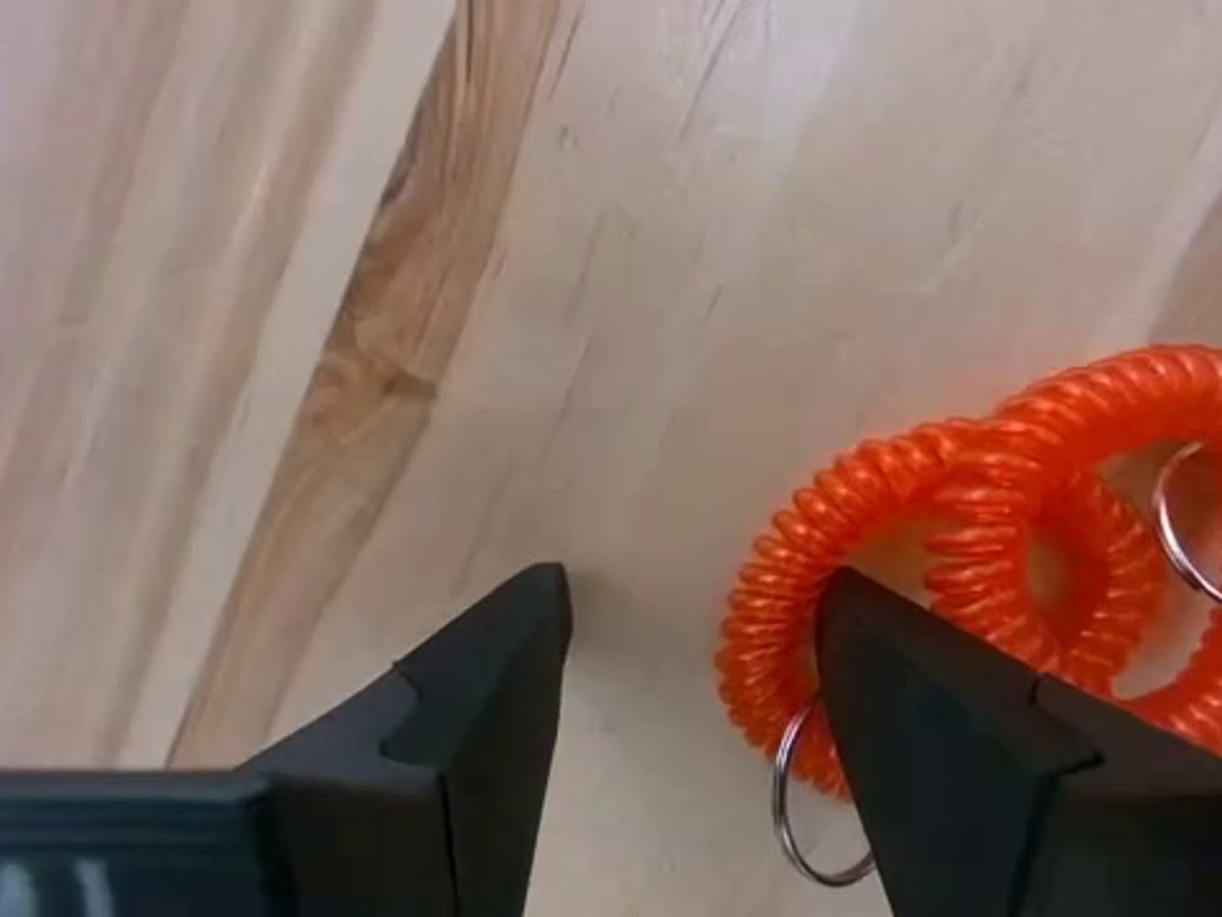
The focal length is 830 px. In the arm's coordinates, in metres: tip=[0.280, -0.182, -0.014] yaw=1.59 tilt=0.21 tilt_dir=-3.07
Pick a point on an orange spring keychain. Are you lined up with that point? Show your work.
Orange spring keychain: pixel (1052, 561)
Where the gripper would land: (701, 610)
Gap right in the image ≈ 0.038 m
Gap up in the image ≈ 0.010 m
Image right, in the arm's axes = (cos(yaw), sin(yaw)) = (cos(1.59), sin(1.59)) = (-0.019, 1.000)
Image up, in the arm's axes = (-sin(yaw), cos(yaw)) = (-1.000, -0.019)
Move = gap right × image right + gap up × image up = 0.038 × (-0.019, 1.000) + 0.010 × (-1.000, -0.019) = (-0.011, 0.038) m
Target = tip + move = (0.280, -0.182) + (-0.011, 0.038) = (0.269, -0.144) m
Length of the move = √((-0.011)² + 0.038²) = 0.040 m
Lined up (within 0.02 m)? 0.040 ≥ 0.02, so no
